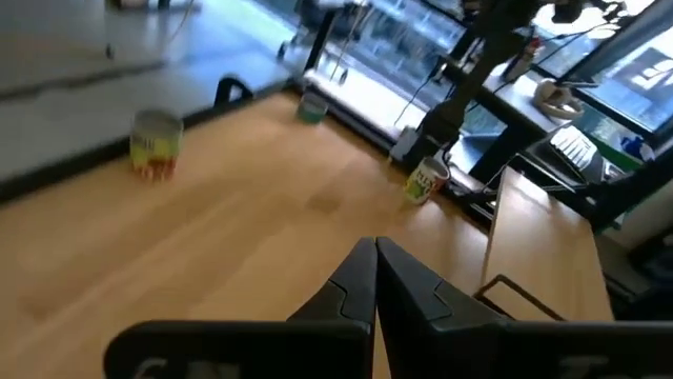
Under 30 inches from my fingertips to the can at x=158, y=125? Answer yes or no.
Yes
